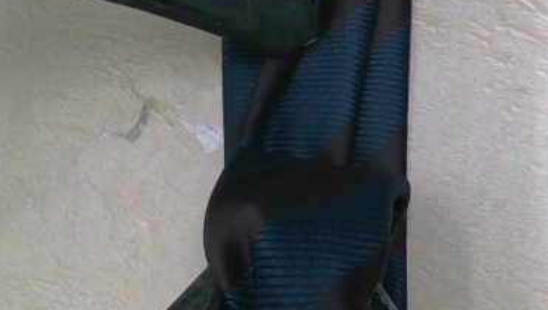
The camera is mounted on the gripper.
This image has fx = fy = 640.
point (369,33) or point (57,11) farther away:
Point (57,11).
point (57,267) range from camera:
175 millimetres.
point (92,215) → point (57,11) length:
57 millimetres.
point (31,278) observed depth:
176 millimetres.
3D distance between point (48,209) and point (31,278):
19 millimetres.
camera depth of point (180,276):
168 millimetres.
